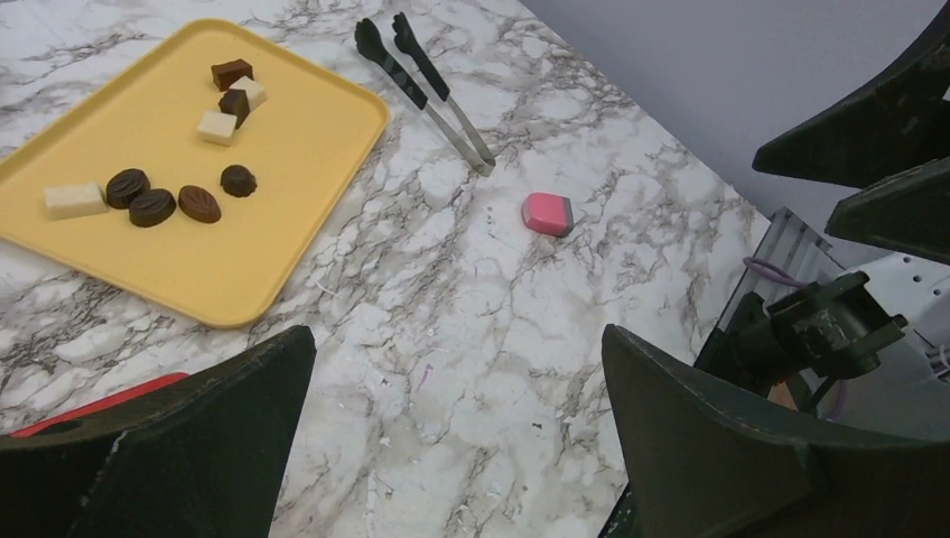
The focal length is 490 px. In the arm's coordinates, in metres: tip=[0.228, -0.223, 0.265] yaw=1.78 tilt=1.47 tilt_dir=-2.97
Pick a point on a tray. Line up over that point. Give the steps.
Tray: at (212, 269)
Where the gripper would land: (350, 487)
Error right in the picture ≈ -0.130 m
Error up in the picture ≈ 0.153 m
Picture right, in the arm's axes = (cos(yaw), sin(yaw)) = (cos(1.78), sin(1.78)) = (-0.208, 0.978)
Picture up, in the arm's axes = (-sin(yaw), cos(yaw)) = (-0.978, -0.208)
Move = error right * picture right + error up * picture up = -0.130 * (-0.208, 0.978) + 0.153 * (-0.978, -0.208) = (-0.123, -0.159) m
Goal = tip + move = (0.228, -0.223) + (-0.123, -0.159) = (0.105, -0.382) m
Distance to move = sqrt((-0.123)^2 + (-0.159)^2) = 0.201 m
Lined up before moving (within 0.02 m)? 0.201 >= 0.02, so no
